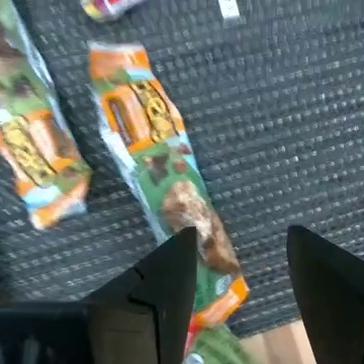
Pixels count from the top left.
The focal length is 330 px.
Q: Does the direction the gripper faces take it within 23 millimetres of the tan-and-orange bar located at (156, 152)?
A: No.
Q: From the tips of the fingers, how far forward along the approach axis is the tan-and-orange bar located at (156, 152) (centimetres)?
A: Close to 4.7 centimetres.
